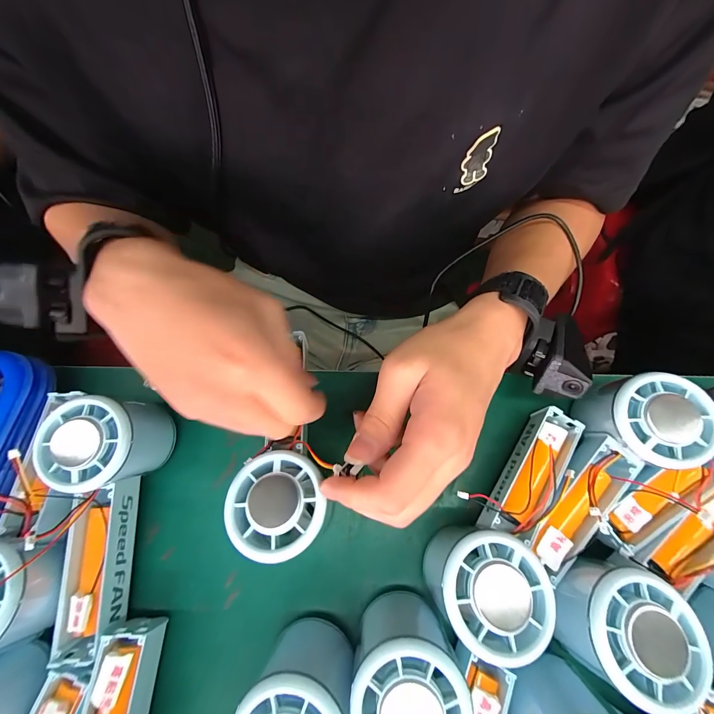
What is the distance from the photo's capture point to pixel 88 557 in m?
0.197

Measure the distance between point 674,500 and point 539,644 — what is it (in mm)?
115

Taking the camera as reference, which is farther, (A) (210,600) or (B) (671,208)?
(B) (671,208)

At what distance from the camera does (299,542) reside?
0.547 feet

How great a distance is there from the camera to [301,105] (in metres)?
0.179

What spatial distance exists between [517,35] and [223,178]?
19.6 centimetres

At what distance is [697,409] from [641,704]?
154 mm

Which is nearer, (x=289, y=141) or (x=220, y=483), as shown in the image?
(x=289, y=141)

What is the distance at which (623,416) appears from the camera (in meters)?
0.190

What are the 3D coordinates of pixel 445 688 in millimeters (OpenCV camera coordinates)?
(43, 161, 151)

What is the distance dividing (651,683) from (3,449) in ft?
1.283

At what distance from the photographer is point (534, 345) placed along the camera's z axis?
0.688ft

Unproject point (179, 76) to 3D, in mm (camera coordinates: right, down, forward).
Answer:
(-98, -156, 172)

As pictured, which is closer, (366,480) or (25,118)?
(366,480)

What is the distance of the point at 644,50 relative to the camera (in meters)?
0.161

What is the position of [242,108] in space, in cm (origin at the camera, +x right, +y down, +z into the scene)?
(-6.8, -14.8, 18.5)

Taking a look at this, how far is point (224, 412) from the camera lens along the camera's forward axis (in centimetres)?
15.8

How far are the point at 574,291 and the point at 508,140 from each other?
0.133 m

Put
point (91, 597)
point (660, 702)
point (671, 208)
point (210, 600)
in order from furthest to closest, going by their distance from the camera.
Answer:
1. point (671, 208)
2. point (210, 600)
3. point (91, 597)
4. point (660, 702)

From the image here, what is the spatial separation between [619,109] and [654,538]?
257 millimetres

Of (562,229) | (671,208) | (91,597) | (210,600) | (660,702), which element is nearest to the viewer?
(660,702)

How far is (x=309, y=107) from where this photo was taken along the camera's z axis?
0.180 m

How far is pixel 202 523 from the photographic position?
22.4cm
